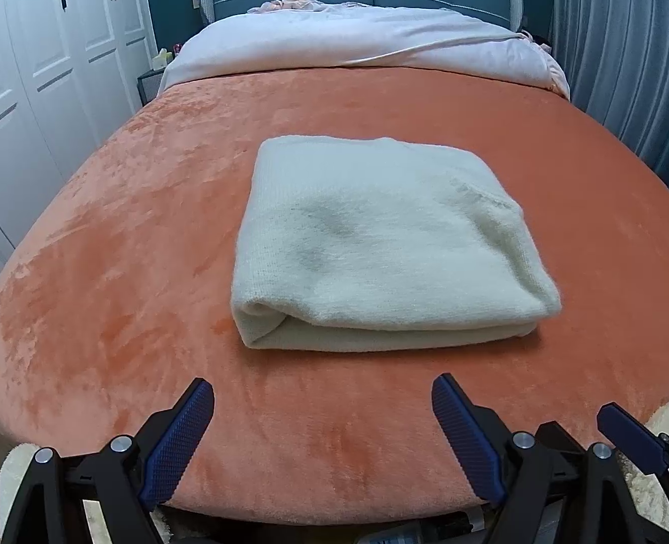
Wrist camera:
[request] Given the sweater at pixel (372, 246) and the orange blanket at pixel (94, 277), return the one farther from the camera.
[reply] orange blanket
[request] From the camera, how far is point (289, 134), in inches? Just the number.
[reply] 19.2
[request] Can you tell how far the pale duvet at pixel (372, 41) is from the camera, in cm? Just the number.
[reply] 83.0
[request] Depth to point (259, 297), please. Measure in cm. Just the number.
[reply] 18.6
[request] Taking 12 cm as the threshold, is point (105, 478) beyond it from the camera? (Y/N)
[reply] N
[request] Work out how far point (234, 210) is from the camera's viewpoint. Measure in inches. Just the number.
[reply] 13.7
